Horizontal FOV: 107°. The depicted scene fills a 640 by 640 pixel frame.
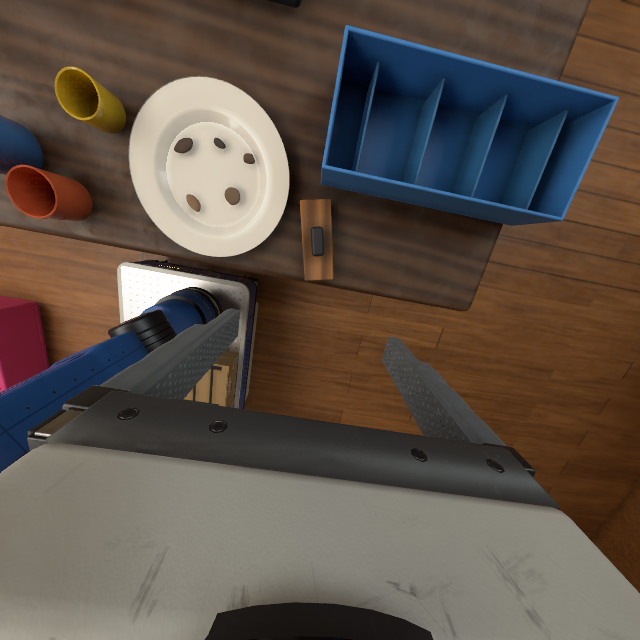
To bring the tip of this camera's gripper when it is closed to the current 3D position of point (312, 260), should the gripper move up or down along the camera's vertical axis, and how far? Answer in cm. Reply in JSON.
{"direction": "up", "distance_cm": 12.4}

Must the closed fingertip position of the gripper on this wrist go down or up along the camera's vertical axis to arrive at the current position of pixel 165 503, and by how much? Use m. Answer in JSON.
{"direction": "down", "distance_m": 0.021}

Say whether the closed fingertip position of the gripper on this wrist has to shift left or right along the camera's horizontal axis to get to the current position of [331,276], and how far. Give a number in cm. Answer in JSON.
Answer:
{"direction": "right", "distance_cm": 2.7}

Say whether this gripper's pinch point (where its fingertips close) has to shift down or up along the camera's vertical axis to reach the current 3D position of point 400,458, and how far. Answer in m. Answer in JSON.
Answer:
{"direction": "down", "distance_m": 0.025}

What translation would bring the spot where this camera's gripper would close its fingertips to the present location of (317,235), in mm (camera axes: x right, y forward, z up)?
(1, 199, 159)

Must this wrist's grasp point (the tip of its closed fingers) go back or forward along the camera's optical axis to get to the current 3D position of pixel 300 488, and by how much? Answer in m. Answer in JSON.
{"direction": "back", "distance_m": 0.155}

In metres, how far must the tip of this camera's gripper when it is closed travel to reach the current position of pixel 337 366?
1.233

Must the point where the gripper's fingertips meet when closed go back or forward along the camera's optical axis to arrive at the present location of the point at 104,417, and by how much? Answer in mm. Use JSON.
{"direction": "back", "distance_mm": 146}

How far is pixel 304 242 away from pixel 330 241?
1.85 inches

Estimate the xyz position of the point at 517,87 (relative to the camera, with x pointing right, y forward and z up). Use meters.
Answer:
(0.261, 0.313, 0.307)

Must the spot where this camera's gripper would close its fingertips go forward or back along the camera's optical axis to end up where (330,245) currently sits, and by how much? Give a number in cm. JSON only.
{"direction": "forward", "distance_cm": 22.3}

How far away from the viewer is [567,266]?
4.087ft

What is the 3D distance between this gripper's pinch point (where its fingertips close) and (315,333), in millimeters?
1136

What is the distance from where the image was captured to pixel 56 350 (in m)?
1.354

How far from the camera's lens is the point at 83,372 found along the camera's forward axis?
0.440m

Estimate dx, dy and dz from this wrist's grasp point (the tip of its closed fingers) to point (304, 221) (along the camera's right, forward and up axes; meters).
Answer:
(-0.022, 0.211, 0.188)

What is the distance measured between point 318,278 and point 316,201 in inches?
5.20

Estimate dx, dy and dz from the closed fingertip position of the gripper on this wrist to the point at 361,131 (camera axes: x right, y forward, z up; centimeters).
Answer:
(6.7, 14.6, 29.5)

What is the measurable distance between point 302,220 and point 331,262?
0.292 ft

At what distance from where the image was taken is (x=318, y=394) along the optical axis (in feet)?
4.805
